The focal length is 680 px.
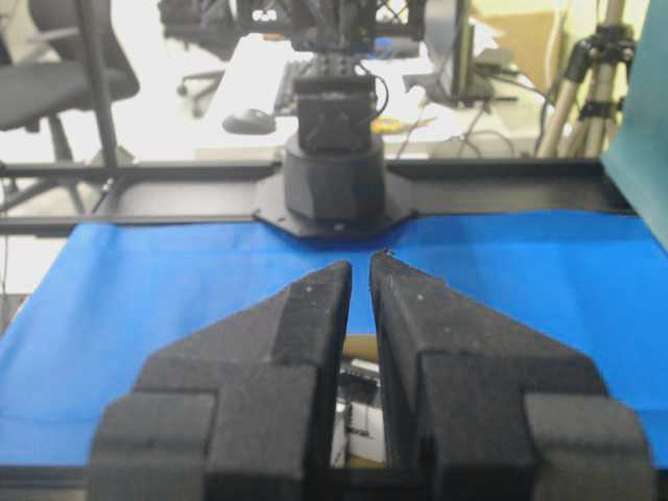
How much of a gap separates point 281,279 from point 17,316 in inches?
10.06

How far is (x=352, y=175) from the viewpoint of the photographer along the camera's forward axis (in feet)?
2.428

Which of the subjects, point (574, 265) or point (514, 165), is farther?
point (514, 165)

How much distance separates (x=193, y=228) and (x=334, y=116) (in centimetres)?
22.0

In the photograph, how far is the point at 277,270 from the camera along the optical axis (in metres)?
0.714

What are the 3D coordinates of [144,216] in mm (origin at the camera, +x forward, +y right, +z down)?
(819, -224, -53)

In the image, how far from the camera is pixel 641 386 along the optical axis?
0.554 meters

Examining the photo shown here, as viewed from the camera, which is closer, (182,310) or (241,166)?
(182,310)

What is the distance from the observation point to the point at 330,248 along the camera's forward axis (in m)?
0.752

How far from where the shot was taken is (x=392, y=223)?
2.566 ft

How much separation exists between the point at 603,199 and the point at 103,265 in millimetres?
607

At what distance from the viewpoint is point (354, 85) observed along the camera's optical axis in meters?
0.684

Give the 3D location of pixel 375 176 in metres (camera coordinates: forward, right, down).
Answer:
(0.761, 0.051, -0.093)

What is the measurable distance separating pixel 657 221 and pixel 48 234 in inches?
27.59

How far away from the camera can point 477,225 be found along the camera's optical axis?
798 millimetres

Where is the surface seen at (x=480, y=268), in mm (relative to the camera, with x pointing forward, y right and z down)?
(713, 158, 9)

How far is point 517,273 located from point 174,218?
401mm

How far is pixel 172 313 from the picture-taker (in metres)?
0.647

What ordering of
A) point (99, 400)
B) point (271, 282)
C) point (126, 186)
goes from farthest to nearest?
point (126, 186), point (271, 282), point (99, 400)

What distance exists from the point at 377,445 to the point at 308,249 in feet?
1.036

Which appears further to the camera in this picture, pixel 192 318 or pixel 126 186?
pixel 126 186

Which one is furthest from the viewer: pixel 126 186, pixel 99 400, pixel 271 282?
pixel 126 186

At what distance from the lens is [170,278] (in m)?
0.702
